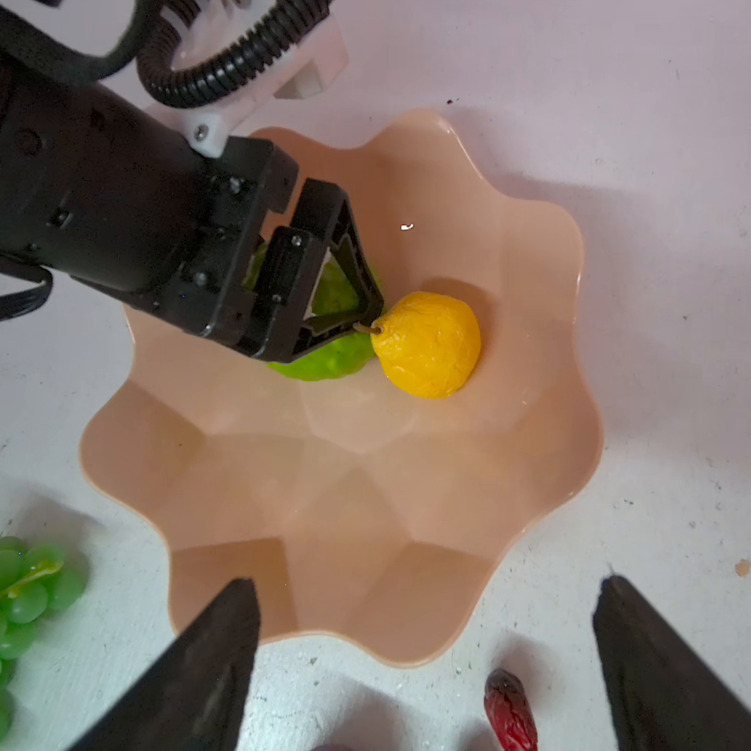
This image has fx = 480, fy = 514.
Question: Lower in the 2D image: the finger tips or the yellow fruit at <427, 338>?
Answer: the finger tips

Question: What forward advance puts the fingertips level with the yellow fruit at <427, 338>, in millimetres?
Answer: approx. 142 mm

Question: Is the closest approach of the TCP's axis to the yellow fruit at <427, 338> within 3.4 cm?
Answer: yes

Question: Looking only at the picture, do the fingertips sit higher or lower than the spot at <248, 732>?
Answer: higher

